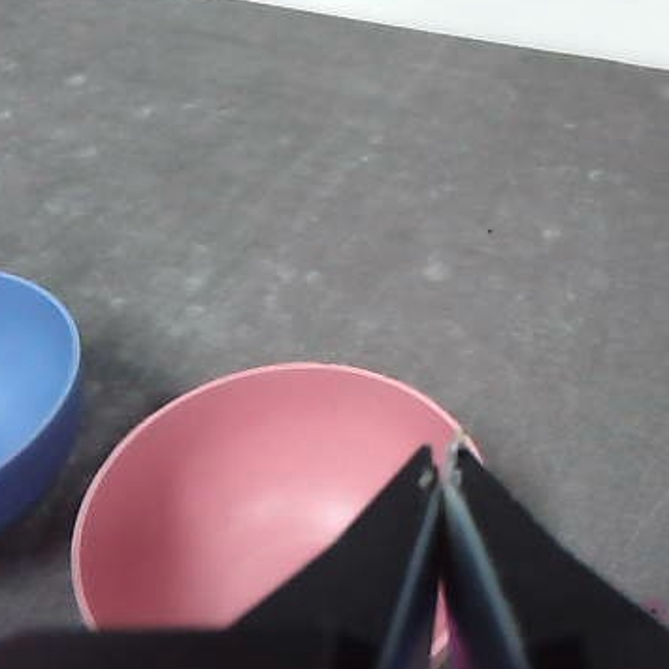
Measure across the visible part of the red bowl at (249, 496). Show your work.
Physical span ~ 14.2 cm
Opposite edges: (76, 593), (400, 382)
Span in pixels = sqrt((400 - 76)**2 + (593 - 382)**2) = 387 px
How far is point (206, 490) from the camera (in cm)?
35.9
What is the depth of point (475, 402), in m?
0.449
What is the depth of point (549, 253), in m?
0.550
